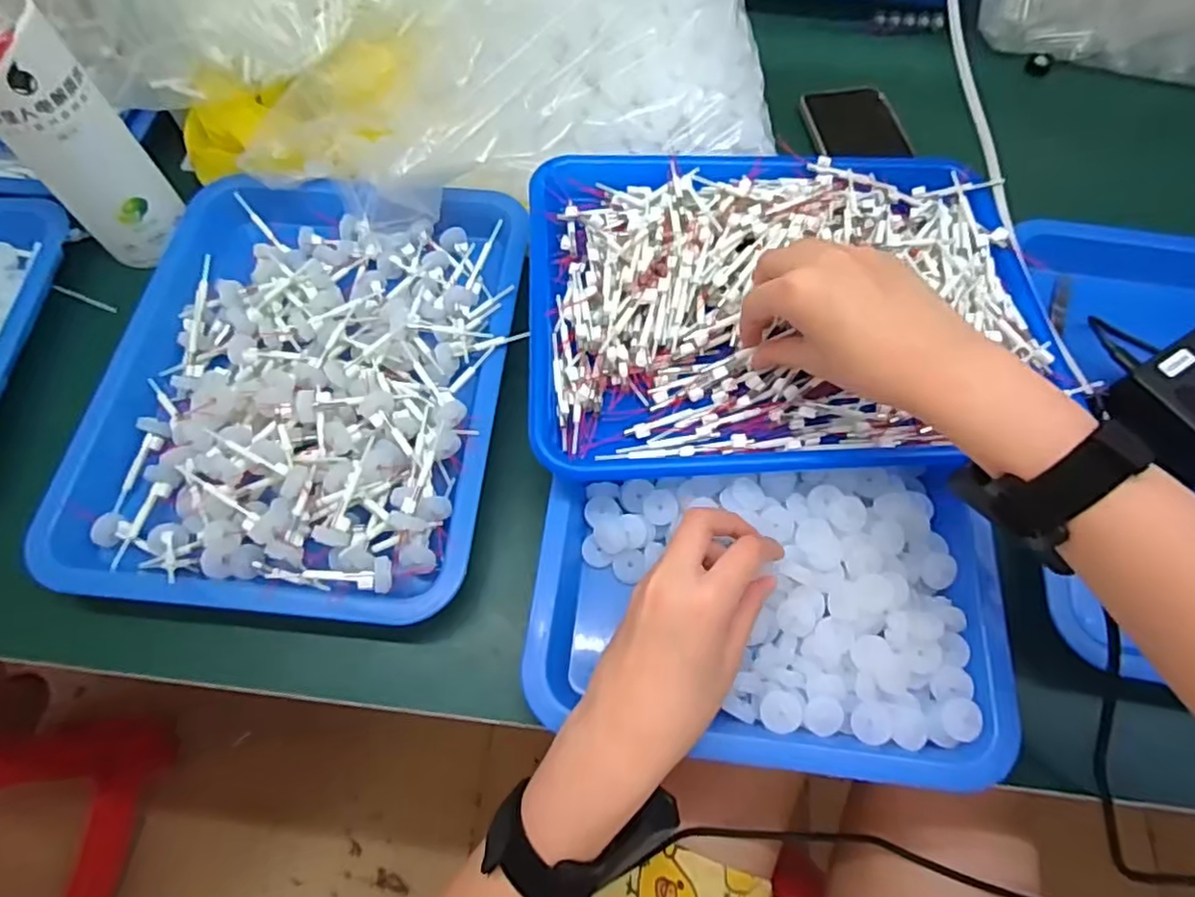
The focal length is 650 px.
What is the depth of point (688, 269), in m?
0.41
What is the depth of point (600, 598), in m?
0.36
